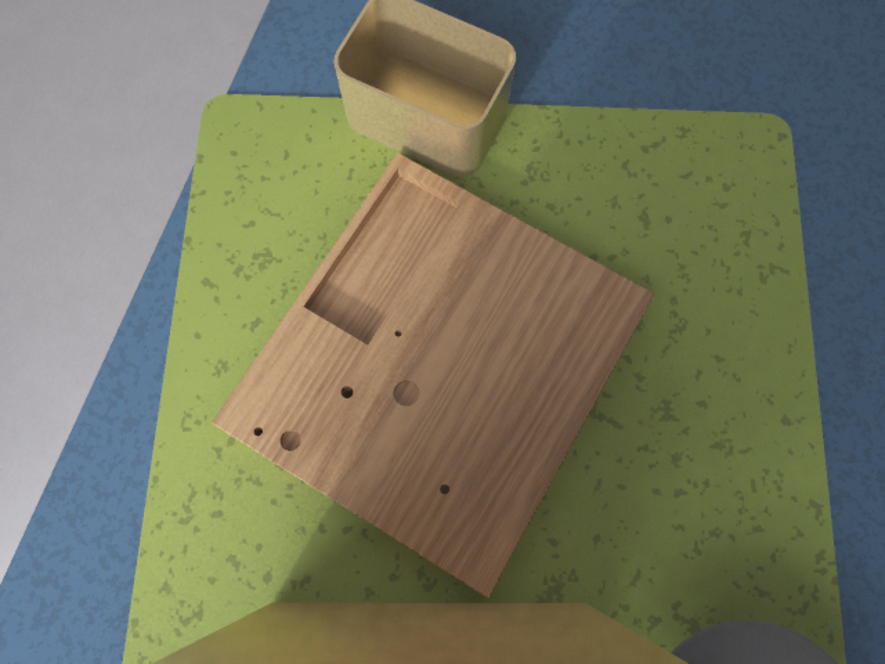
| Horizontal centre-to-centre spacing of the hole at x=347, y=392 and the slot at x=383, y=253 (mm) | 92 |
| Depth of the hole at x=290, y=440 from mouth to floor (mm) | 6 |
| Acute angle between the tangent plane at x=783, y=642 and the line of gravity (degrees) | 30 |
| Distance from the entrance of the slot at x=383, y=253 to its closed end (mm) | 11 |
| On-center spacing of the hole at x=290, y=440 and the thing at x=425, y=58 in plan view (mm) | 244 |
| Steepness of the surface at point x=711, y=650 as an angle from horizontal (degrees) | 53 |
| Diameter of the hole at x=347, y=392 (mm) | 8 |
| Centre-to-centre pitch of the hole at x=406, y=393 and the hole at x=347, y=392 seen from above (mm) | 36 |
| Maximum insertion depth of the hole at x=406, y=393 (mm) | 4 |
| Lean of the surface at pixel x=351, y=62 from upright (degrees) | 0 |
